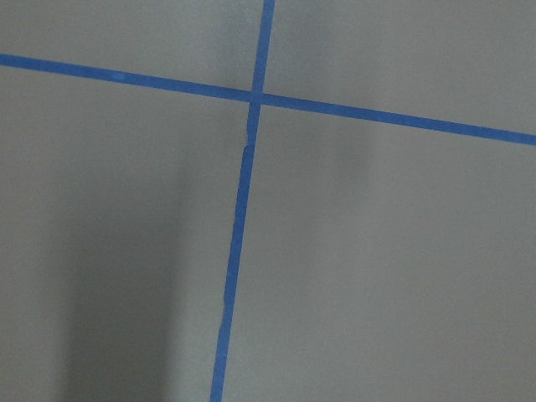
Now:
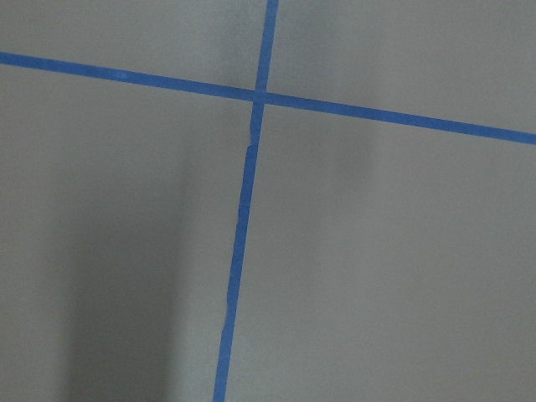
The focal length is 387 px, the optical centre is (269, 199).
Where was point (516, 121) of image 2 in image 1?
[509, 121]
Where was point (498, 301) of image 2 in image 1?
[493, 300]
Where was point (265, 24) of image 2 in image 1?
[261, 26]
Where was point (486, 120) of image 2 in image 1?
[480, 120]
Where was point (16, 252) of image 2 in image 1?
[14, 252]
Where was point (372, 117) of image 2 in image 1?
[367, 118]
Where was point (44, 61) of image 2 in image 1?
[43, 62]
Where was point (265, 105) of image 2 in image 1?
[262, 106]
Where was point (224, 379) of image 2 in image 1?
[221, 378]
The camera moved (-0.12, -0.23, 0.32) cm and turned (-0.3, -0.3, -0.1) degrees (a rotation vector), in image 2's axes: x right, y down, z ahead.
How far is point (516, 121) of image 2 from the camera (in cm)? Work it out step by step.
In image 1: (509, 121)
Lens distortion: small
Without the rotation = (509, 121) rotated by (0.3, 0.3, 0.1) degrees = (512, 119)
Parallax in x = 512 - 516 = -4 px, too small to triangulate
Depth: about 36.2 cm
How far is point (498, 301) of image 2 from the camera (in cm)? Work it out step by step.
In image 1: (493, 300)
Lens distortion: small
Without the rotation = (493, 300) rotated by (0.3, 0.3, 0.1) degrees = (495, 299)
Parallax in x = 495 - 498 = -3 px, too small to triangulate
Depth: about 35.8 cm
